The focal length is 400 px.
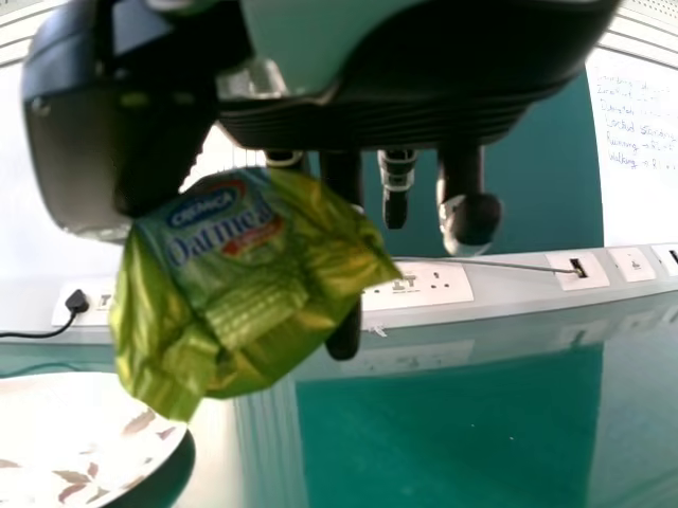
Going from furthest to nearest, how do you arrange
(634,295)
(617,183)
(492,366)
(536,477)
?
(617,183)
(634,295)
(492,366)
(536,477)

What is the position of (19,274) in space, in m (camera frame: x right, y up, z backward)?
(-0.663, -0.039, -0.603)

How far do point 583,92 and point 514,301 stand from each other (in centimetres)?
48.0

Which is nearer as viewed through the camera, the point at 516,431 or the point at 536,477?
the point at 536,477

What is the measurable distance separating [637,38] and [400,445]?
100.6 cm

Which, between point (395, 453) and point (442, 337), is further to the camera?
point (442, 337)

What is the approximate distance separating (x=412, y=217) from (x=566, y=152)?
1.152 feet

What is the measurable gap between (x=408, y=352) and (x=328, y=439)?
8.48 inches

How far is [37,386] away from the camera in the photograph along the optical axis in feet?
1.021

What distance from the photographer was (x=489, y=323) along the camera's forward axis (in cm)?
57.7

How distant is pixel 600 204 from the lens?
2.438 feet

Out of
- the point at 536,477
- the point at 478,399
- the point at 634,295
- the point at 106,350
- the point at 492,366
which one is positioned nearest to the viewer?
the point at 536,477

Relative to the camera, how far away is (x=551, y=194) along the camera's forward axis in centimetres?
72.2

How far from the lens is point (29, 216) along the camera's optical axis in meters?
0.605

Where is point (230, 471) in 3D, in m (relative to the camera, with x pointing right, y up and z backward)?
(-0.080, -0.133, -0.216)

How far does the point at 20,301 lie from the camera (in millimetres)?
558

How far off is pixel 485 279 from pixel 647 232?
0.468 m

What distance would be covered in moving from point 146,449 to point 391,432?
0.558 feet

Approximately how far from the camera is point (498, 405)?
0.291m

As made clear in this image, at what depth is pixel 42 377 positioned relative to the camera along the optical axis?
1.065 ft

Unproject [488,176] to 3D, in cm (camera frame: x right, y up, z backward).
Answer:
(23.3, 14.4, -70.3)

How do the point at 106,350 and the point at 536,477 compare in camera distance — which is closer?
the point at 536,477

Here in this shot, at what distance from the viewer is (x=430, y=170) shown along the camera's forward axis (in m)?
0.691
